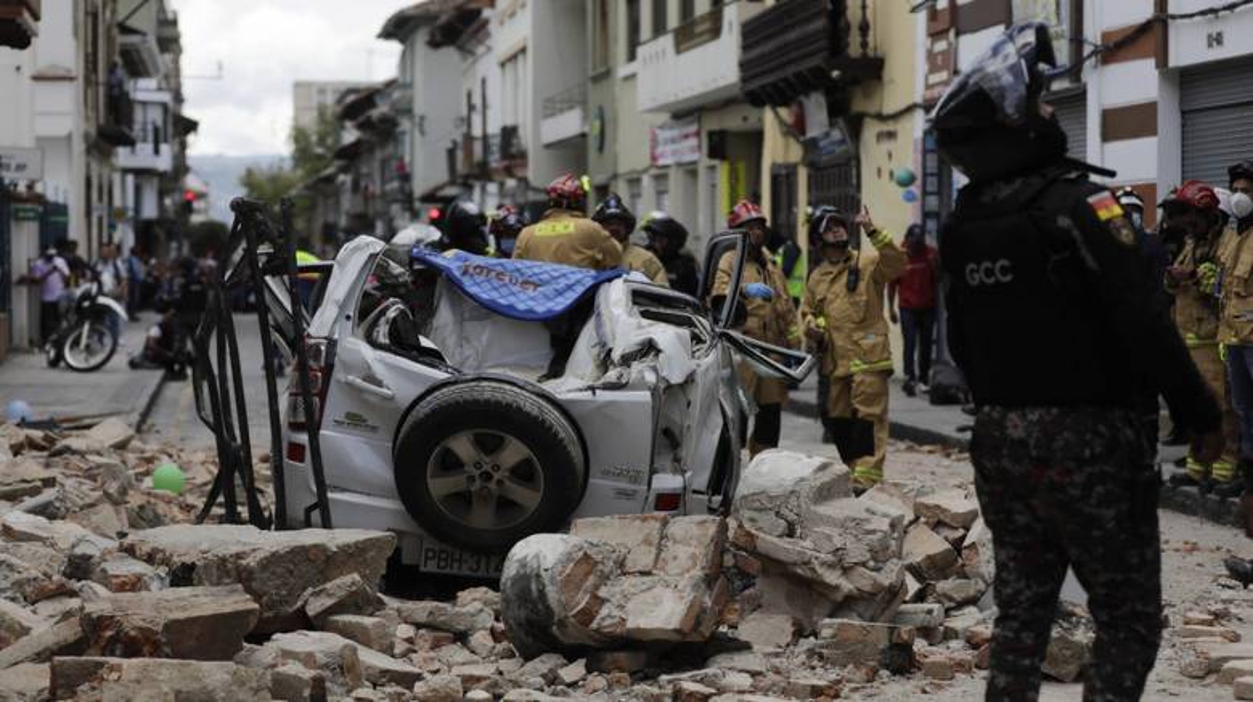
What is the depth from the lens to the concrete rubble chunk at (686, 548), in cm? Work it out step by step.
Edge pixels: (660, 544), (725, 544)
Physical size parallel to the image plane ≈ 22.0 cm
Size in pixels = 725 − 660 = 65 px
Focal length ≈ 2090 px
Distance from the camera = focal length × physical size / size in pixels = 2090 × 22.0 / 65 = 707.4 cm
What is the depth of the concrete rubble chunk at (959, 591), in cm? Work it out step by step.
Edge pixels: (933, 597), (987, 586)
Physical size parallel to the image plane ≈ 21.1 cm
Size in pixels = √((987 − 933)² + (597 − 586)²) = 55 px
Distance from the camera = focal length × physical size / size in pixels = 2090 × 21.1 / 55 = 801.8 cm
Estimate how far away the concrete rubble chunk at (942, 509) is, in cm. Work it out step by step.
Edge pixels: (914, 506), (978, 509)
Physical size parallel to the image plane ≈ 27.3 cm
Size in pixels = √((978 − 914)² + (509 − 506)²) = 64 px
Distance from the camera = focal length × physical size / size in pixels = 2090 × 27.3 / 64 = 891.5 cm
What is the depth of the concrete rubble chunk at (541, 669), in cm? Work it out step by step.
Edge pixels: (514, 676), (568, 662)
Physical size parallel to the image plane ≈ 18.5 cm
Size in pixels = √((568 − 514)² + (676 − 662)²) = 56 px
Distance from the camera = focal length × physical size / size in pixels = 2090 × 18.5 / 56 = 690.4 cm
